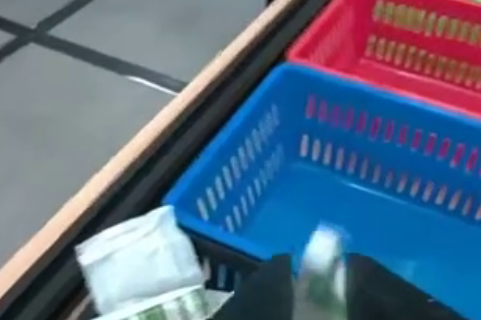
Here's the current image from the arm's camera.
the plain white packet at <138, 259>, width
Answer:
27 mm.
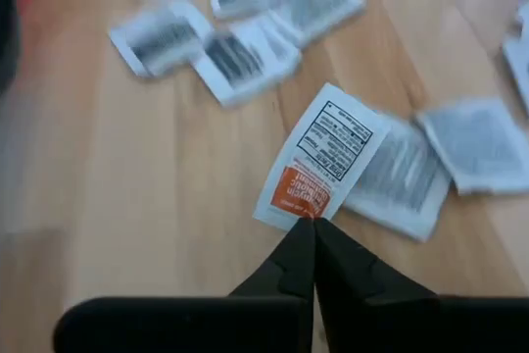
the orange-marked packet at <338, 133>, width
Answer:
30 mm.
